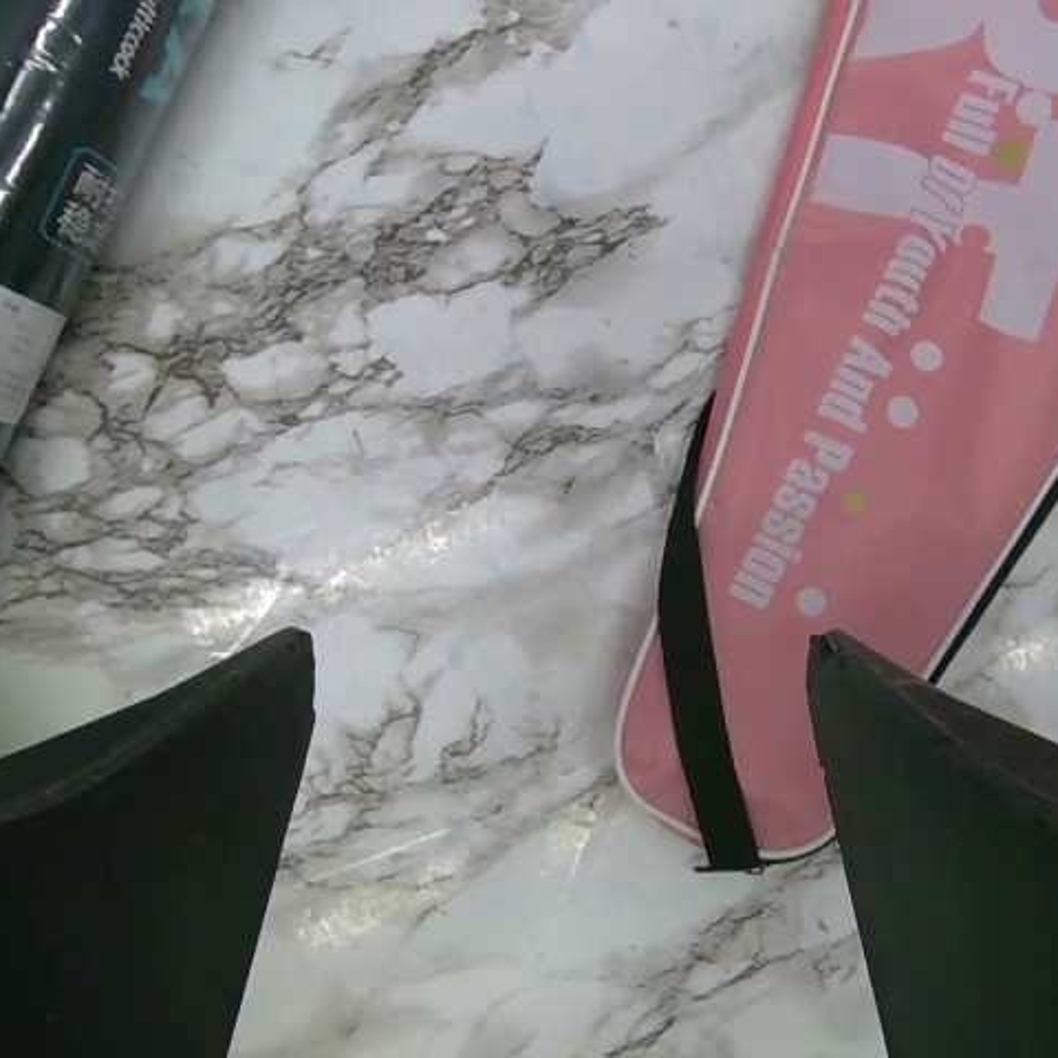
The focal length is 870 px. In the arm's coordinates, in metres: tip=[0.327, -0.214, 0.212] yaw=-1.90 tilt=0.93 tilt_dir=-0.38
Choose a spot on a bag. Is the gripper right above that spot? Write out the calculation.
Bag: pixel (1012, 188)
Where the gripper would land: (553, 615)
Offset right in the image ≈ 0.174 m
Offset up in the image ≈ 0.160 m
Image right, in the arm's axes = (cos(yaw), sin(yaw)) = (cos(-1.90), sin(-1.90)) = (-0.323, -0.946)
Image up, in the arm's axes = (-sin(yaw), cos(yaw)) = (0.946, -0.323)
Move = offset right × image right + offset up × image up = 0.174 × (-0.323, -0.946) + 0.160 × (0.946, -0.323) = (0.095, -0.216) m
New position = tip + move = (0.327, -0.214) + (0.095, -0.216) = (0.422, -0.430) m
Distance to move = √(0.095² + (-0.216)²) = 0.236 m
Lined up (within 0.02 m)? 0.236 ≥ 0.02, so no
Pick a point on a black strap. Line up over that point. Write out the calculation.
Black strap: pixel (684, 611)
Where the gripper would land: (553, 615)
Offset right in the image ≈ 0.048 m
Offset up in the image ≈ 0.002 m
Image right, in the arm's axes = (cos(yaw), sin(yaw)) = (cos(-1.90), sin(-1.90)) = (-0.323, -0.946)
Image up, in the arm's axes = (-sin(yaw), cos(yaw)) = (0.946, -0.323)
Move = offset right × image right + offset up × image up = 0.048 × (-0.323, -0.946) + 0.002 × (0.946, -0.323) = (-0.014, -0.046) m
New position = tip + move = (0.327, -0.214) + (-0.014, -0.046) = (0.313, -0.260) m
Distance to move = √((-0.014)² + (-0.046)²) = 0.048 m
Lined up to begin with (within 0.02 m)? 0.048 ≥ 0.02, so no
